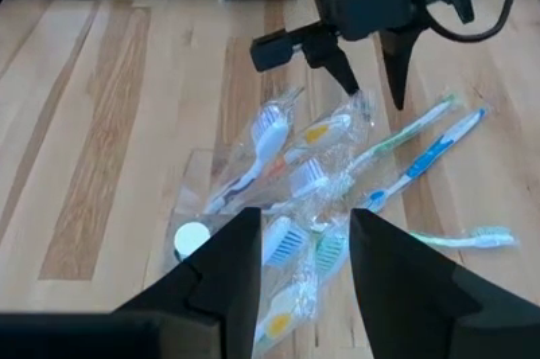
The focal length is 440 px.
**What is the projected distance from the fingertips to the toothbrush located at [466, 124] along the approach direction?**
31.3cm

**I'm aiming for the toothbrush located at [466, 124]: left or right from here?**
Right

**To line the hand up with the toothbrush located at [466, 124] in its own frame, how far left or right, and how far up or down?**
Right 18.6cm and down 7.0cm

